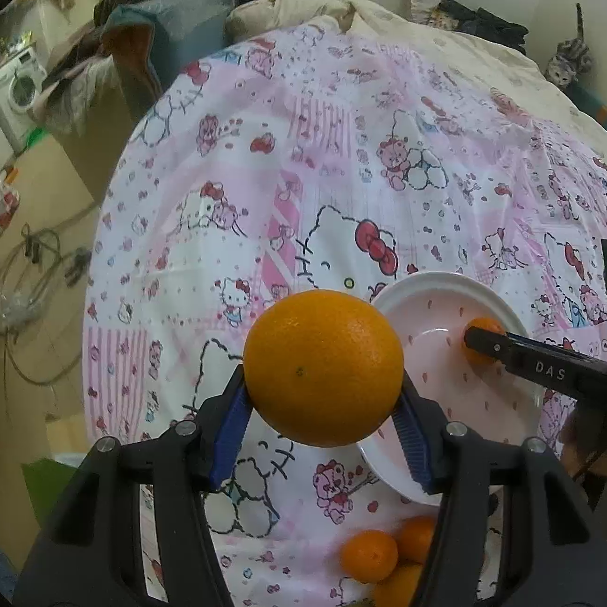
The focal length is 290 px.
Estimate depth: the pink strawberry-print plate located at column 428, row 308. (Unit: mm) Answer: approximately 243 millimetres
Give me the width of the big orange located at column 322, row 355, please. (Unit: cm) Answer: approximately 5.6 centimetres
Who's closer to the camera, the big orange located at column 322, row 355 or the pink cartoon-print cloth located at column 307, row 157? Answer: the big orange
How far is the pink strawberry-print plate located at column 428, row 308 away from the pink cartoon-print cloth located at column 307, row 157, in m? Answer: approximately 0.198 metres
